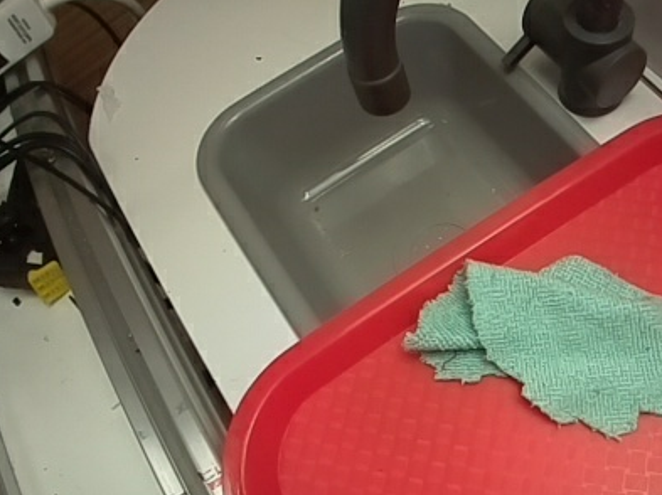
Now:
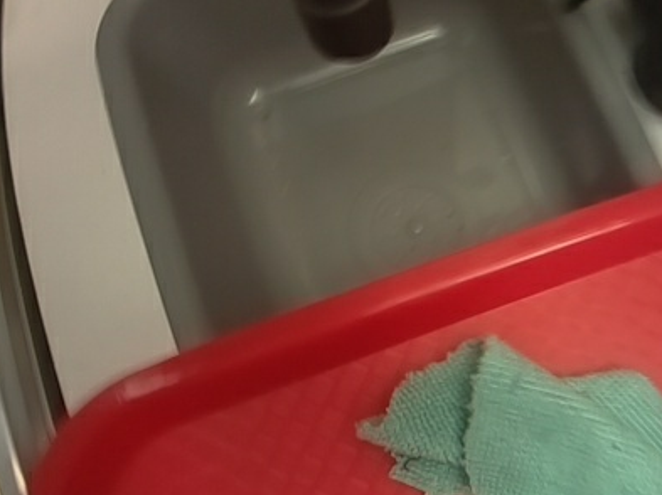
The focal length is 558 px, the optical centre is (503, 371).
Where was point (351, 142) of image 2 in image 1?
[385, 199]
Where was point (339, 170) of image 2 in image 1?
[382, 218]
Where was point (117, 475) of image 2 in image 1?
[278, 434]
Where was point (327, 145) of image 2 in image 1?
[369, 205]
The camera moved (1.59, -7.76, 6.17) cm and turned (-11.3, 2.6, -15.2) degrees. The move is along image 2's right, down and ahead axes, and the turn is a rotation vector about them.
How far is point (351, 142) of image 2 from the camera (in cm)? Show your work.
In image 1: (385, 199)
Lens distortion: small
With the camera's turn undone = (385, 199) rotated by (11.3, -2.6, 15.2) degrees = (416, 36)
Shift in y = 36 − 142 = -106 px
Pixels from centre = 36 − 371 = -335 px
Depth = (focal length × move down − pixels from centre × move ahead) ÷ shift = (558 × (-7.76) − (-335) × 6.17) ÷ (-106) = (-4330.08 − (-2066.95)) ÷ (-106) = -2263.13 ÷ (-106) = 21.4 cm
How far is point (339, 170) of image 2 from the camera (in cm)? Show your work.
In image 1: (382, 218)
Lens distortion: small
With the camera's turn undone = (382, 218) rotated by (11.3, -2.6, 15.2) degrees = (408, 57)
Shift in y = 57 − 170 = -113 px
Pixels from centre = 57 − 371 = -314 px
Depth = (focal length × move down − pixels from centre × move ahead) ÷ shift = (558 × (-7.76) − (-314) × 6.17) ÷ (-113) = (-4330.08 − (-1937.38)) ÷ (-113) = -2392.7 ÷ (-113) = 21.2 cm
